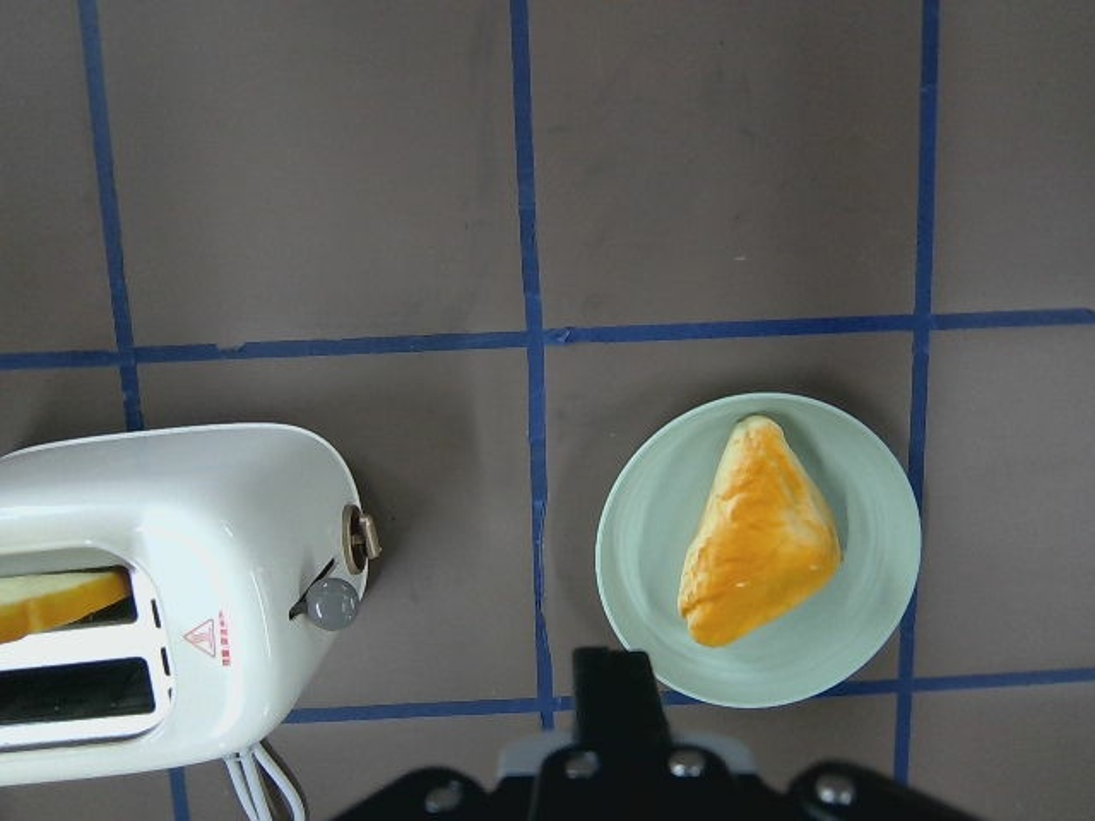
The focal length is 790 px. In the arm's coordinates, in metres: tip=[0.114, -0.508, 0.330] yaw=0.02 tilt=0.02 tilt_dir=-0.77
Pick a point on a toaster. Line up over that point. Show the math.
Toaster: pixel (236, 531)
Where the gripper would land: (564, 446)
Gap right in the picture ≈ -0.145 m
Gap up in the picture ≈ -0.011 m
Picture right, in the arm's axes = (cos(yaw), sin(yaw)) = (cos(0.02), sin(0.02)) = (1.000, 0.020)
Picture up, in the arm's axes = (-sin(yaw), cos(yaw)) = (-0.020, 1.000)
Move = gap right * picture right + gap up * picture up = -0.145 * (1.000, 0.020) + (-0.011) * (-0.020, 1.000) = (-0.145, -0.014) m
Goal = tip + move = (0.114, -0.508) + (-0.145, -0.014) = (-0.031, -0.522) m
Distance to move = sqrt((-0.145)^2 + (-0.014)^2) = 0.146 m
Lined up before the move (within 0.02 m)? 0.146 >= 0.02, so no
